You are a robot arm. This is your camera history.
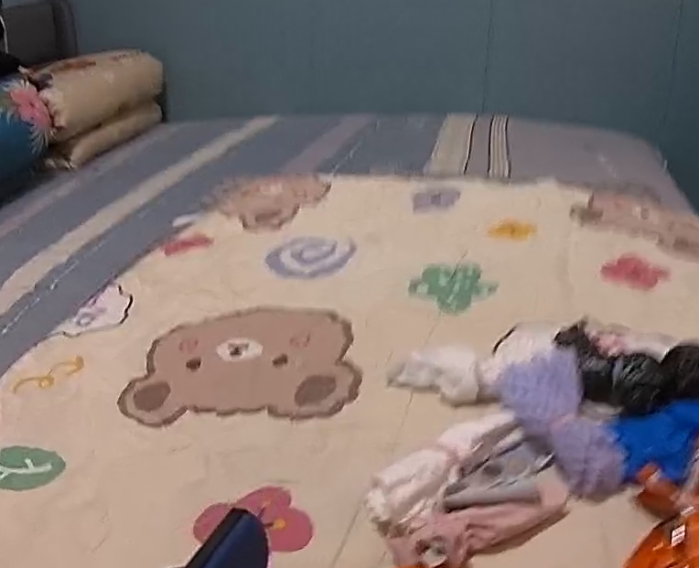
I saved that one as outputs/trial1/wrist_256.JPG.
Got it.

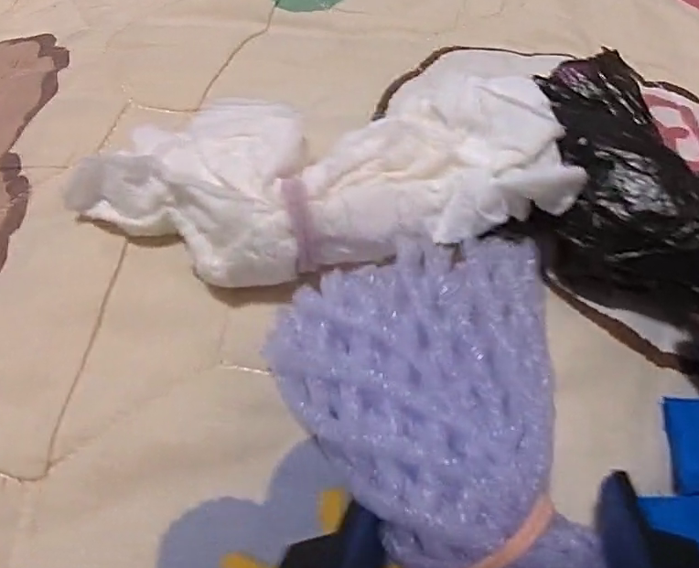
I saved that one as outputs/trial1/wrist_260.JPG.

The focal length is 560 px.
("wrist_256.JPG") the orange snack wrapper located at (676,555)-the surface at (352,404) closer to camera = orange snack wrapper located at (676,555)
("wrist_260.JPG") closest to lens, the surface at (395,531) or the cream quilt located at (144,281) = surface at (395,531)
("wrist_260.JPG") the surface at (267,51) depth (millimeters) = 208
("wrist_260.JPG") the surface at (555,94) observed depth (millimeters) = 158
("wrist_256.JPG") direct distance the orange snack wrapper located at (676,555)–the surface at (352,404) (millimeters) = 282
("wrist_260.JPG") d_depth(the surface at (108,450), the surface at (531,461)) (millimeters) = 28
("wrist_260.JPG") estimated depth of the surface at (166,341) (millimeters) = 142
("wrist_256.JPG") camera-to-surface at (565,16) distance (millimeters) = 1530
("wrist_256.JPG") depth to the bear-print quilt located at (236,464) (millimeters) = 410
